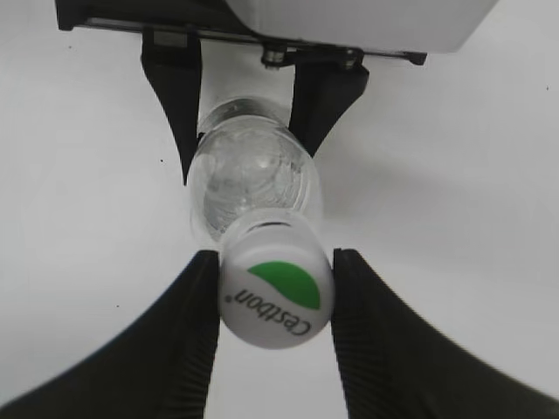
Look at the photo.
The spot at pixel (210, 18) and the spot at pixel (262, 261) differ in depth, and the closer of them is the spot at pixel (262, 261).
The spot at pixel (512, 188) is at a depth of thirty-one centimetres.
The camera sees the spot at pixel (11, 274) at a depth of twenty-seven centimetres.
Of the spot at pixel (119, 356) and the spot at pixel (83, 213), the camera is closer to the spot at pixel (119, 356).
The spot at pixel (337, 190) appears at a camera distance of twenty-nine centimetres.
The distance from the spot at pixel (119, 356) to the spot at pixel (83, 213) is twenty-two centimetres.
